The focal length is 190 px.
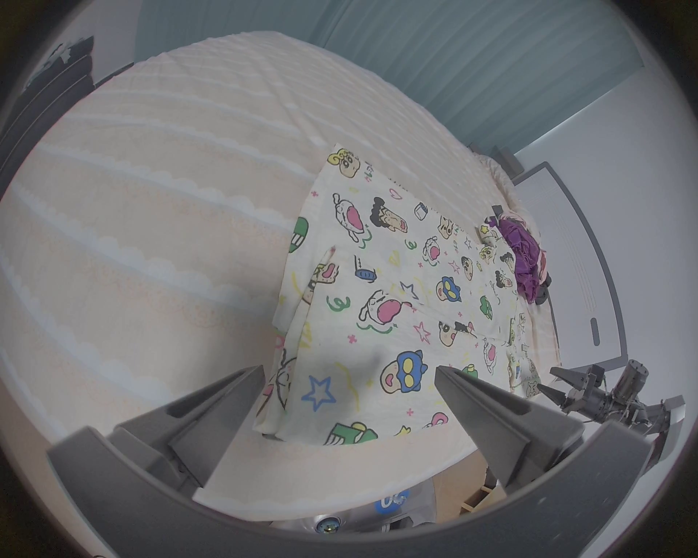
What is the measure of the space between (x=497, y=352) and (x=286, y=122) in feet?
1.631

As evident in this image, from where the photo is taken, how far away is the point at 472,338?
236 mm

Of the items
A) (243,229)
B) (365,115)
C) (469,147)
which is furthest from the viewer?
(469,147)

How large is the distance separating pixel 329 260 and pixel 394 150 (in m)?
0.319

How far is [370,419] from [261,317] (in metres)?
0.111

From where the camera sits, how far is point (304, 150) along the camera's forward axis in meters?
0.208

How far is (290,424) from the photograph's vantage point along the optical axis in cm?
9.2

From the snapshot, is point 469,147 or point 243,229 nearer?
point 243,229

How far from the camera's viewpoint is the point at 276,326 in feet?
0.421

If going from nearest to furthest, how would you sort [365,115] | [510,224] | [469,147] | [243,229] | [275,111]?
1. [243,229]
2. [275,111]
3. [365,115]
4. [510,224]
5. [469,147]

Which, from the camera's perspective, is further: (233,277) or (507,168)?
(507,168)

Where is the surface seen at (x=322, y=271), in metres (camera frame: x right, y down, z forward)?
(-0.021, -0.007, 0.155)

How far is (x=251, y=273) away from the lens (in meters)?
0.134

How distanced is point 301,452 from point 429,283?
0.219m

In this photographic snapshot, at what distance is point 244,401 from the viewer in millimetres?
72

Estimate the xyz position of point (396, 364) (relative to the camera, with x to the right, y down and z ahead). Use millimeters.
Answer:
(42, 74, 154)

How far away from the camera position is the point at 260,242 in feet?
0.478

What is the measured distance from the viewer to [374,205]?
0.739 feet

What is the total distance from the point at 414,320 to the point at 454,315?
0.281ft

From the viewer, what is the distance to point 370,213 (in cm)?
21.7

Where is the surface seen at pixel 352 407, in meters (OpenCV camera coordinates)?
(0.003, 0.090, 0.118)

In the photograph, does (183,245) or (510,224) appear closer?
(183,245)
